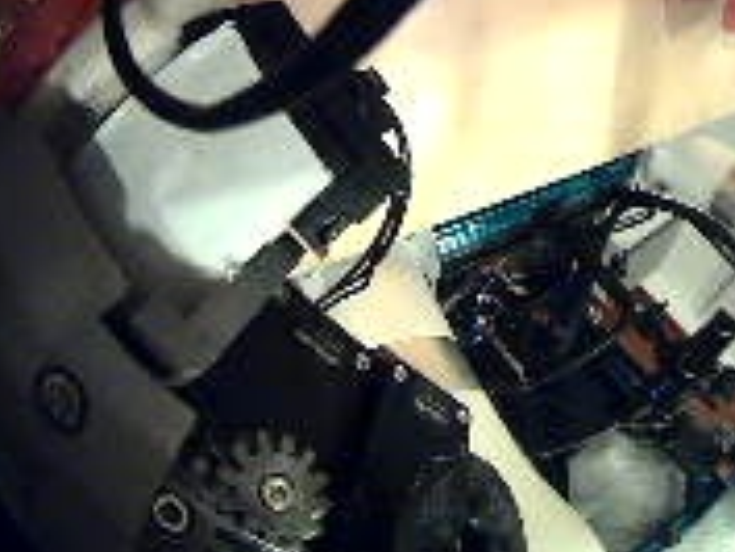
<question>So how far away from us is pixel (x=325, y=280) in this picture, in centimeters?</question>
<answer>About 27.7 cm.</answer>
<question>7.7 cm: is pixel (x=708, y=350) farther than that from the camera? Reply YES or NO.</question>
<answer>YES.</answer>
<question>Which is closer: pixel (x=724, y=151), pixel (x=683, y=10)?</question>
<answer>Pixel (x=683, y=10).</answer>
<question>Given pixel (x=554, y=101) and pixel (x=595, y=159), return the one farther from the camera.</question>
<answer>Pixel (x=595, y=159).</answer>
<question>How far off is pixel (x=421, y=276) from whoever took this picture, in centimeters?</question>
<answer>About 27.3 cm.</answer>
